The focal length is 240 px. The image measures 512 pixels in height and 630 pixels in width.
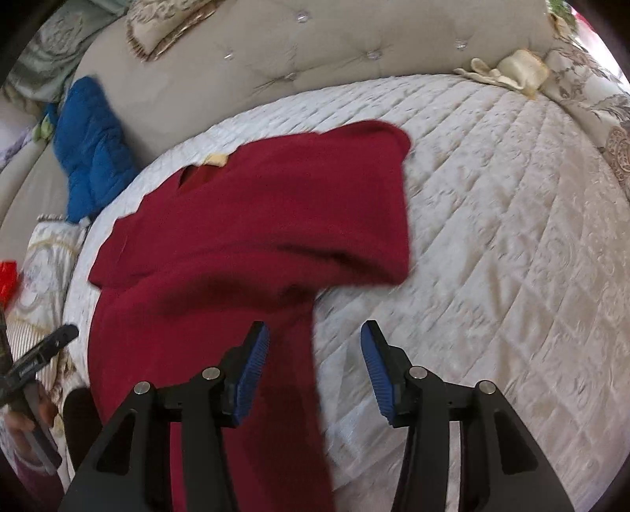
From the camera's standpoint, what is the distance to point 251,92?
0.36 meters

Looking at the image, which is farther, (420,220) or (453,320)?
(420,220)

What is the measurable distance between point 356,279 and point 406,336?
0.04 m

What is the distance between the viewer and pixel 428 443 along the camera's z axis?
0.04 metres

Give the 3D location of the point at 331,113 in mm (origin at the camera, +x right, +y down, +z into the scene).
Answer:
(21, -191, 264)

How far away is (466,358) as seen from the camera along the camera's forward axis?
0.10 meters

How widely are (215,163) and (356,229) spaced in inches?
9.50

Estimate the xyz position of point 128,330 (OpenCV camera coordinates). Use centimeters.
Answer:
(-17.1, 6.1, 16.8)

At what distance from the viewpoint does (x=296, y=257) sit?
0.14 meters

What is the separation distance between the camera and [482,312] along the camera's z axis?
10.8 centimetres

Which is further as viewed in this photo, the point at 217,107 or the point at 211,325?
the point at 217,107

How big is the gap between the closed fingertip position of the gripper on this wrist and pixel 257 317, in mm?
39

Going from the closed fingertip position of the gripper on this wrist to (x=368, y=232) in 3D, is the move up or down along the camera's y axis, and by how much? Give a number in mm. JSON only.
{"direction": "up", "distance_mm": 55}

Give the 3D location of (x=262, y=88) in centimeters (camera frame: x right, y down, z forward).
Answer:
(-9.8, -32.7, 35.6)

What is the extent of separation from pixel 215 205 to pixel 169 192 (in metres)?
0.15

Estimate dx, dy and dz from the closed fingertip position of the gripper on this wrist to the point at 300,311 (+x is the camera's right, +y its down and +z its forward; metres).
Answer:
(-0.010, -0.008, 0.015)

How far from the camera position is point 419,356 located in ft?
0.37

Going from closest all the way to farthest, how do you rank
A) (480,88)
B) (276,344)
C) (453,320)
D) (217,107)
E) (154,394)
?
(154,394) → (453,320) → (276,344) → (480,88) → (217,107)

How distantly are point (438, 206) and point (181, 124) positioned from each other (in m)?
0.60

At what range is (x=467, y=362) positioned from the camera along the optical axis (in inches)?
3.93

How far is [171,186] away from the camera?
29.7 cm

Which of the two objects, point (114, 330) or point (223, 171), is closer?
point (114, 330)

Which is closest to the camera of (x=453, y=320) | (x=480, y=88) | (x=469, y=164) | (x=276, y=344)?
(x=453, y=320)

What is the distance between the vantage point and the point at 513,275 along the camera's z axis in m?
0.11

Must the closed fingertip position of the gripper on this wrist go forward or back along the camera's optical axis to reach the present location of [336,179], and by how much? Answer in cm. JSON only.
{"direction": "forward", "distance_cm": 2.5}

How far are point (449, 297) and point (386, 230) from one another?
0.172ft

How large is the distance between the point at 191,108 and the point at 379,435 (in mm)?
627
